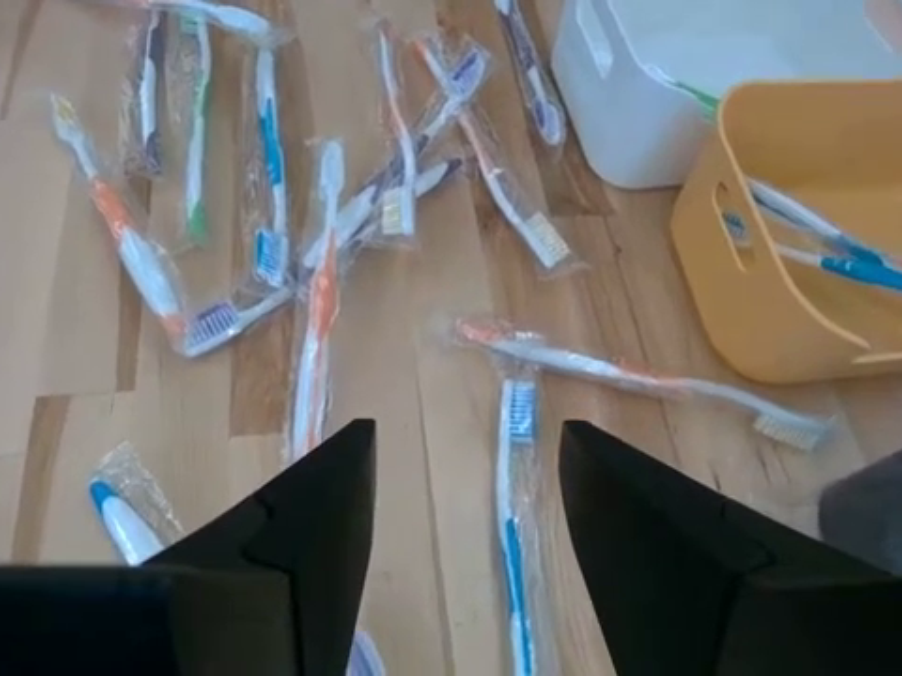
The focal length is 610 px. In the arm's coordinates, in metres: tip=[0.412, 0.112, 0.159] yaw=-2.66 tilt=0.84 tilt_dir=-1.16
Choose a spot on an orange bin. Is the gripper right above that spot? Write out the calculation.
Orange bin: at (886, 151)
Where the gripper would land: (405, 566)
Offset right in the picture ≈ 0.269 m
Offset up in the picture ≈ 0.223 m
Picture right, in the arm's axes = (cos(yaw), sin(yaw)) = (cos(-2.66), sin(-2.66)) = (-0.886, -0.463)
Picture up, in the arm's axes = (-sin(yaw), cos(yaw)) = (0.463, -0.886)
Move = offset right × picture right + offset up × picture up = 0.269 × (-0.886, -0.463) + 0.223 × (0.463, -0.886) = (-0.135, -0.322) m
Target = tip + move = (0.412, 0.112) + (-0.135, -0.322) = (0.277, -0.210) m
Length of the move = √((-0.135)² + (-0.322)²) = 0.349 m
Lined up (within 0.02 m)? 0.349 ≥ 0.02, so no
